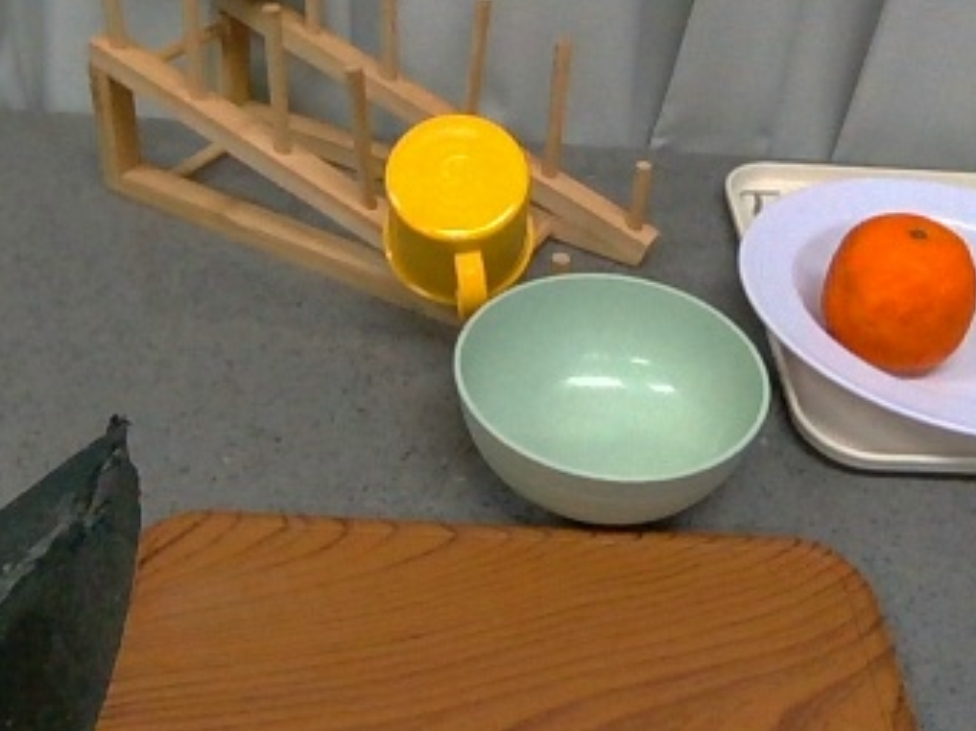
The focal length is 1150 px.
Operator: Compute the up-down displacement of the cutting board near (505, 712) from the gripper's pointing axis in the gripper frame.
Robot: 0.275 m down
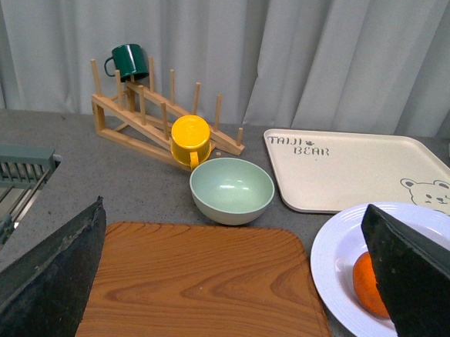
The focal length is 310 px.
Operator: Compute the up-down displacement of the plate near (336, 264) from the gripper's pointing axis in the gripper frame.
Robot: 0.268 m down
